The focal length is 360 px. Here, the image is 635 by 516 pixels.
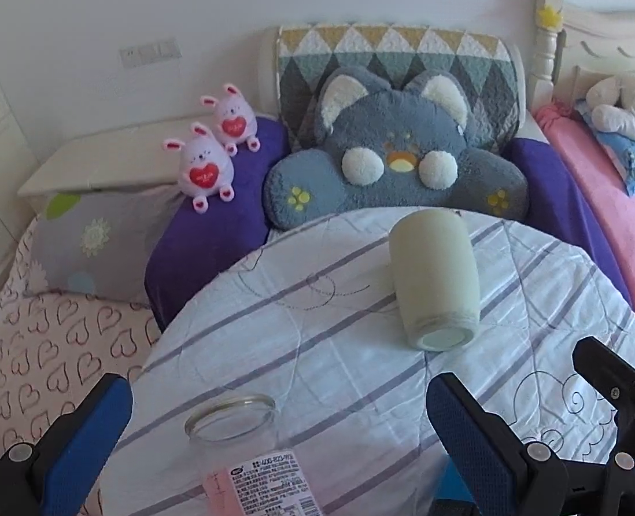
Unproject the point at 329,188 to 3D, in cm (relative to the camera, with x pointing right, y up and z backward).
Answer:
(2.9, 16.1, -81.5)

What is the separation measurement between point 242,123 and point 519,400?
762mm

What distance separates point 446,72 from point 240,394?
2.883ft

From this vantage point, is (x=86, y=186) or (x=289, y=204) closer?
(x=289, y=204)

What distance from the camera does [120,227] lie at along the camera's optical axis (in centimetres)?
86.5

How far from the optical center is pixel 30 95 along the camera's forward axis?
1.139 m

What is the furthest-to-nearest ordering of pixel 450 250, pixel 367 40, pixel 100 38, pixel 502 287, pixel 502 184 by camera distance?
pixel 100 38, pixel 367 40, pixel 502 184, pixel 502 287, pixel 450 250

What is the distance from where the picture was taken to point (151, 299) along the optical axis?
1.983 feet

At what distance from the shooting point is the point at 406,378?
0.903 feet

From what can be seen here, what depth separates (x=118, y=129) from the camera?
1.279 m

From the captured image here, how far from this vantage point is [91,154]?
1164 mm

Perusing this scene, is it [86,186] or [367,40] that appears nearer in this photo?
[367,40]

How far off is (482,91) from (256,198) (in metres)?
0.657

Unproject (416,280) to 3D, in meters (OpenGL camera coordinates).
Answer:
(0.079, -0.017, -0.277)

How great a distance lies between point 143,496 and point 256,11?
1.187 m

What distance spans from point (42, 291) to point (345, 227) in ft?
3.510

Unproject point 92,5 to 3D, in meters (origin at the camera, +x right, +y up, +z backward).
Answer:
(-0.780, 0.948, -0.859)

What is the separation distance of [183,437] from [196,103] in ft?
4.002

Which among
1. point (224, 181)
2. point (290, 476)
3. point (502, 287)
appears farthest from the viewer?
point (224, 181)

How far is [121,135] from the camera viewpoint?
1.233 m

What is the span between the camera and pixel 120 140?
119.4 cm

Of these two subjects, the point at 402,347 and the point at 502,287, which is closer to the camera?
the point at 402,347

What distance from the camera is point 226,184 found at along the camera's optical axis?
0.677m
